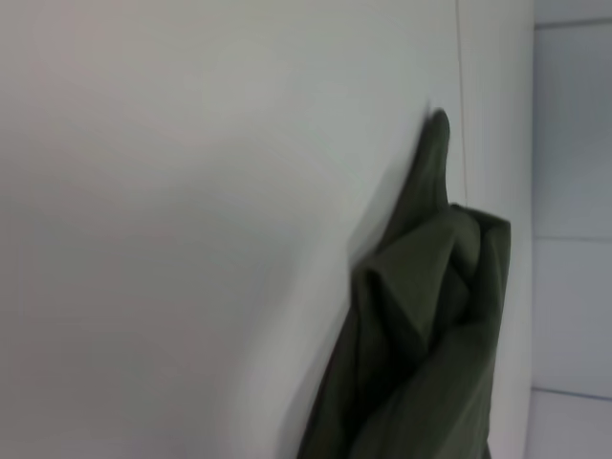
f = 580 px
the spot at (142, 419) / the spot at (573, 212) distance (inches):
40.7
the spot at (142, 419) z distance from camera (inches):
4.4
measured depth of the spot at (367, 335) (inches):
8.9
closer one (the spot at (459, 142), the spot at (432, 54)):
spot at (432, 54)
depth reading for the spot at (453, 304) (inches):
10.7
the spot at (178, 189) camera distance (inches):
4.7
estimated depth of the spot at (573, 212) (inches):
39.9
measured distance the spot at (178, 189) to the spot at (459, 142) (inches):
12.4
